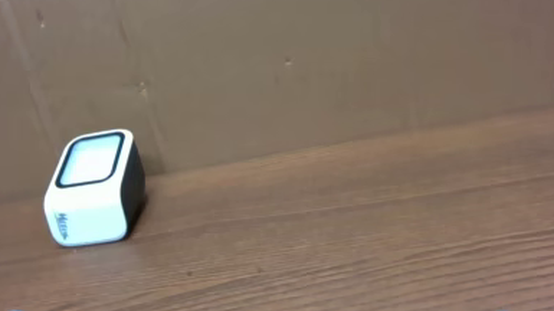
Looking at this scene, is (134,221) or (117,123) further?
(117,123)

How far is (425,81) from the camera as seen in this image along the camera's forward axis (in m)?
0.603

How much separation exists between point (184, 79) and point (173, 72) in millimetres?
17

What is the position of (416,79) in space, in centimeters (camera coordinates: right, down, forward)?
(17.6, -9.6, 60.2)

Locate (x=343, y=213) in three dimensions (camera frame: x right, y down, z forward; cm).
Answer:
(6.6, 5.9, 47.3)

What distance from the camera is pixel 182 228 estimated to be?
1.647 ft

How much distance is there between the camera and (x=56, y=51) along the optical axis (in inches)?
23.06

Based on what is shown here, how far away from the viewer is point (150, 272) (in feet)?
1.440

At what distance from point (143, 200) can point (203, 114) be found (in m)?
0.138

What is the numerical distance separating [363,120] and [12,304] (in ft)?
1.493

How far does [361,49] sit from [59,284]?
0.434 metres

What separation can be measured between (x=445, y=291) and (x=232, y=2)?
15.70 inches

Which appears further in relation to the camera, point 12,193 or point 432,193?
point 12,193

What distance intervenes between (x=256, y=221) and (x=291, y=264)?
0.290 ft

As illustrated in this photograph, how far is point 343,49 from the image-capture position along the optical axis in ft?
1.925

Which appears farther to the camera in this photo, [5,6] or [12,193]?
[12,193]

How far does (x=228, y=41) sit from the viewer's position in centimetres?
58.2

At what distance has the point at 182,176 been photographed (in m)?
0.626

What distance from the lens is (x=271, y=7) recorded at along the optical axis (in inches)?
22.31

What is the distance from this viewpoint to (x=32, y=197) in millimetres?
654

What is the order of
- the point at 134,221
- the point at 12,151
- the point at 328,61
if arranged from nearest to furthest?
the point at 134,221, the point at 328,61, the point at 12,151

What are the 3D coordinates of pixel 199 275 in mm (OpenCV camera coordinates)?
(-71, 110, 421)

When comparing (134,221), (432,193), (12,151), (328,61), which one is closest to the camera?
(432,193)
